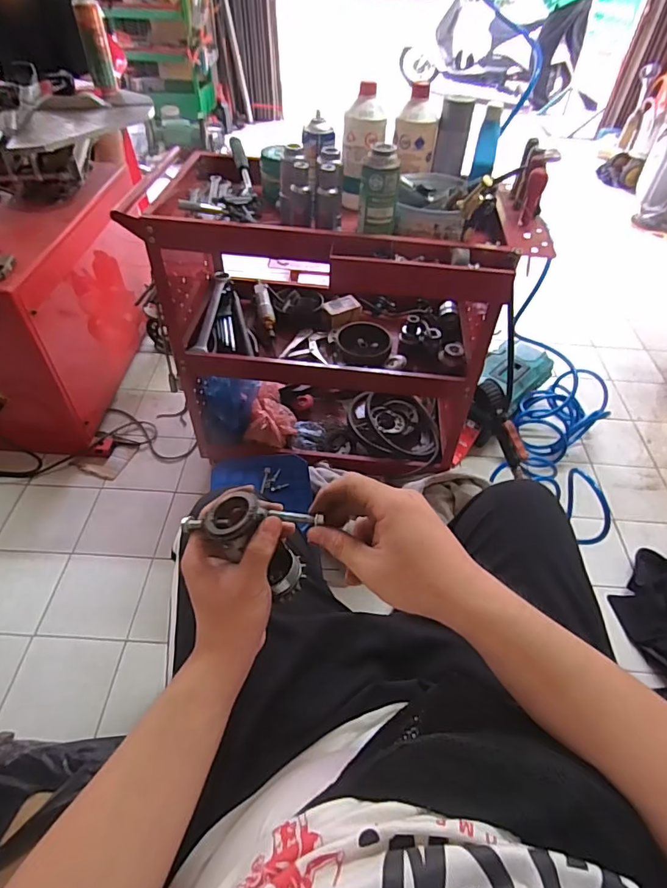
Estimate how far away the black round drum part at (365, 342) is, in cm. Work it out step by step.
Edges: (333, 344), (392, 345)
True size ≈ 14.2 cm
Size in pixels = √((392 - 333)² + (345 - 344)²) = 59 px
Focal length ≈ 490 px
Distance = focal length · true size / size in pixels = 490 · 14.2 / 59 = 117.9 cm
